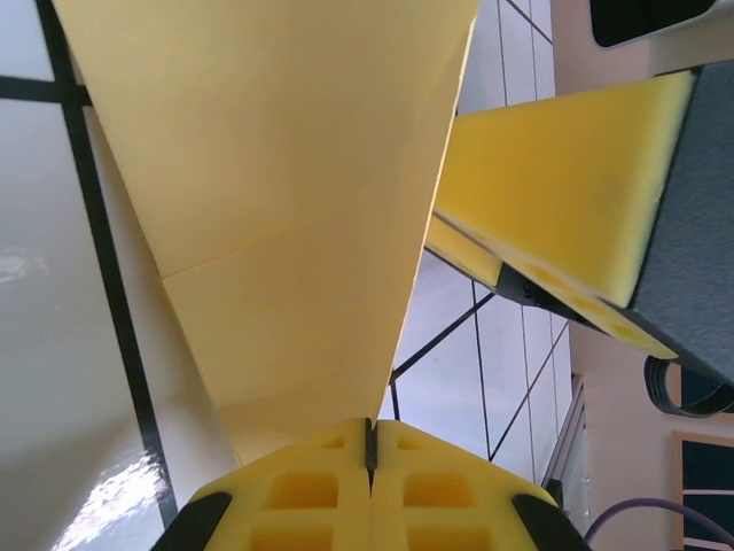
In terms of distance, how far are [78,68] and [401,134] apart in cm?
6.4

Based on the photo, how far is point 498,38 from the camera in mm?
312

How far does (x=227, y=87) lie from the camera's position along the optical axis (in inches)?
3.21

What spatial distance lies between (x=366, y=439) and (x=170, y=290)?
2.05 inches

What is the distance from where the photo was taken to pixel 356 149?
0.080 meters

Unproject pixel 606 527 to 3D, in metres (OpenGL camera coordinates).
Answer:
(0.342, -0.353, -0.636)

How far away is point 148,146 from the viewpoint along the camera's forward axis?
3.46 inches

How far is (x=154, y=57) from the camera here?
0.082 metres

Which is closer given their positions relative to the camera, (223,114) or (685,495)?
(223,114)

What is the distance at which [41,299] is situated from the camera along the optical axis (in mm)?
81

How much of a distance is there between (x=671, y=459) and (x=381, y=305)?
2.164 ft

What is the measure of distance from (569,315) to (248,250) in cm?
10.7

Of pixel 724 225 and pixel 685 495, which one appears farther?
pixel 685 495

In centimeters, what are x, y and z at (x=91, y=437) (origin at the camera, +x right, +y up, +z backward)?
(-5.3, -3.1, -8.8)

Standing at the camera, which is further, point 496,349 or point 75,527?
point 496,349

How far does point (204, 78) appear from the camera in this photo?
82mm

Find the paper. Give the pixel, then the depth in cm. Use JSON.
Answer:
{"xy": [288, 172], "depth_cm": 8.5}

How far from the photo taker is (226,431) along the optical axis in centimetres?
10.6
